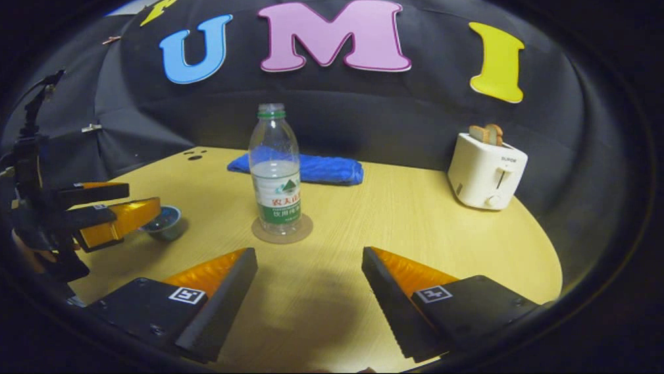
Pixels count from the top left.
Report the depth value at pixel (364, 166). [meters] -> Estimated at 0.596 m.
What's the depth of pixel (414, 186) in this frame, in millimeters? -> Maybe 497 mm.
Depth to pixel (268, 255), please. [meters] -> Its depth is about 0.278 m.
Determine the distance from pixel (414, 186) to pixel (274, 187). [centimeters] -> I get 35.6 cm.
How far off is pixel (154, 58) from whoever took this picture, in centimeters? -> It's about 44.9 cm away.
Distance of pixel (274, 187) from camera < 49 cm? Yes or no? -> Yes.
